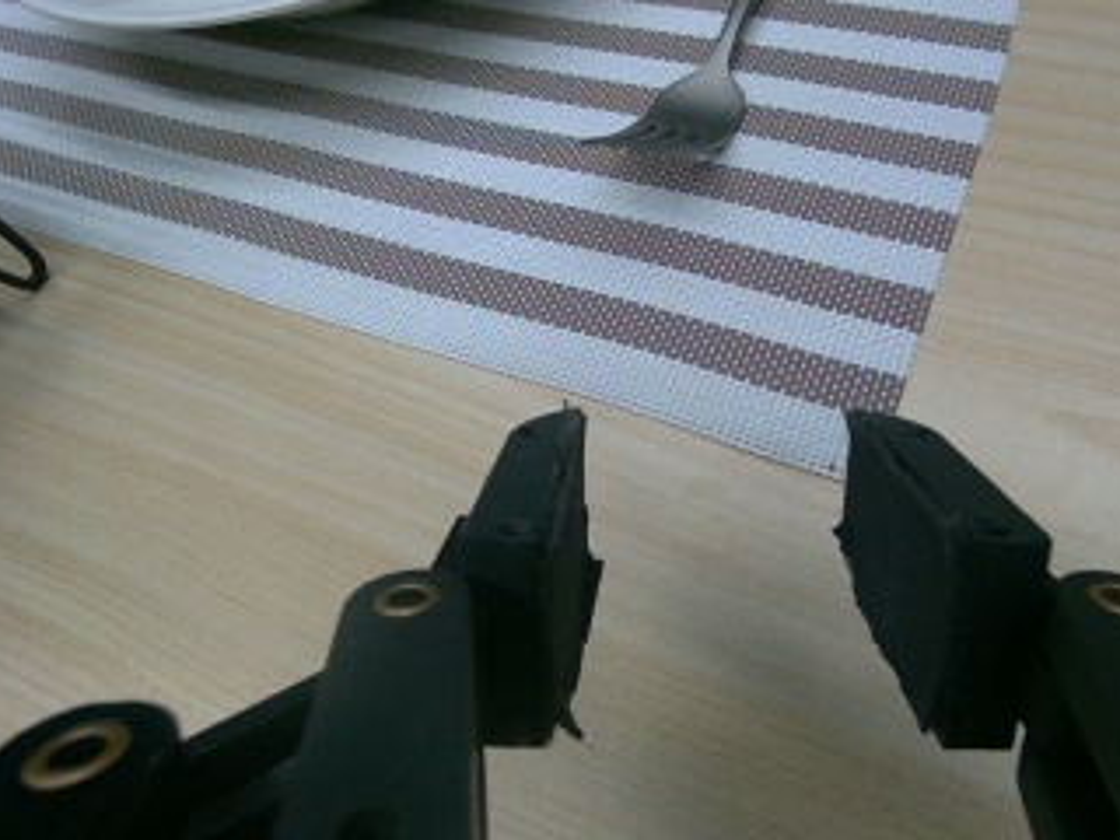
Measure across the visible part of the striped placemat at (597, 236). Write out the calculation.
Real span: about 23.3 cm
Opposite edges: (57, 236), (950, 236)
Span in the image = 950 - 57 = 893 px
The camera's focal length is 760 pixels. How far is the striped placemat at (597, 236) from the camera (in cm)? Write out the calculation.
Depth = focal length * real span / span in the image = 760 * 23.3 / 893 = 19.8 cm
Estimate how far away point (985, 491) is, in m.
0.08
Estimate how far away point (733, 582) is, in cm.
13.9
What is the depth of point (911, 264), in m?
0.17
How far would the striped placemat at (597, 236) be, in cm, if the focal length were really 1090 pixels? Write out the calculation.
Depth = focal length * real span / span in the image = 1090 * 23.3 / 893 = 28.4 cm
